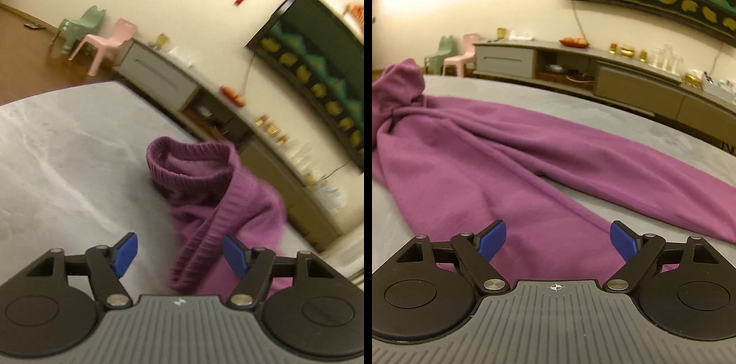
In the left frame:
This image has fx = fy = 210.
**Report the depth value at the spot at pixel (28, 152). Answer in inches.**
8.1 inches

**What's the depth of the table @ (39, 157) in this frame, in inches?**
8.4 inches

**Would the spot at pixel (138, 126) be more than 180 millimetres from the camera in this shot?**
Yes

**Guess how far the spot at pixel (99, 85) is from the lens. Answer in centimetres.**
41.8 centimetres

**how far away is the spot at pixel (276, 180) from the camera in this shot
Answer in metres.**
1.335 metres

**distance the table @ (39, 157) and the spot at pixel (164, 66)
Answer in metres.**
1.291 metres

